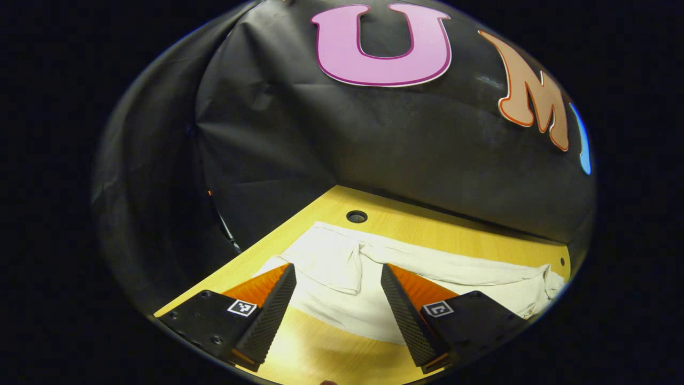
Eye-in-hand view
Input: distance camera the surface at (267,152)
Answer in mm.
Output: Maybe 465 mm.
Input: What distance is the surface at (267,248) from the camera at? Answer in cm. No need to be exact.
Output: Around 32 cm.
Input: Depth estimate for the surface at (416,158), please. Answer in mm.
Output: Estimated at 326 mm.
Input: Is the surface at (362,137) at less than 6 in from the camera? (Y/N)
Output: N
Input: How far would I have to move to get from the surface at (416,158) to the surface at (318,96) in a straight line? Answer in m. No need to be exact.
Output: About 0.27 m, straight-line.
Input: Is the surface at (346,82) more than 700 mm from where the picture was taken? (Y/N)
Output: N
